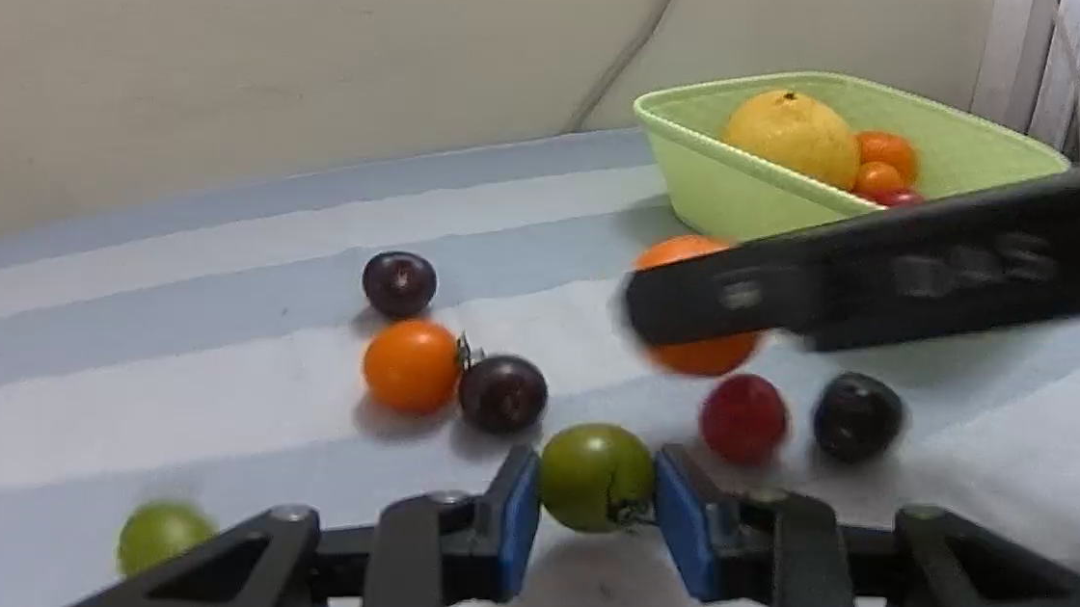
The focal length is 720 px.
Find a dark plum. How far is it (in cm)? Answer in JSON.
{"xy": [502, 393], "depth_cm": 20.0}
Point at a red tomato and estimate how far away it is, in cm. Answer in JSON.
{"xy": [742, 415], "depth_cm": 19.3}
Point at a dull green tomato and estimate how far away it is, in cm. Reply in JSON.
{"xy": [594, 472], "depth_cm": 13.8}
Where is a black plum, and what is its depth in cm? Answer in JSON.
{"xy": [857, 415], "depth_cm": 19.4}
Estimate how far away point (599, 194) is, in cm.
36.3
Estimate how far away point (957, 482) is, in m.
0.20
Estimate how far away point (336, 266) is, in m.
0.29
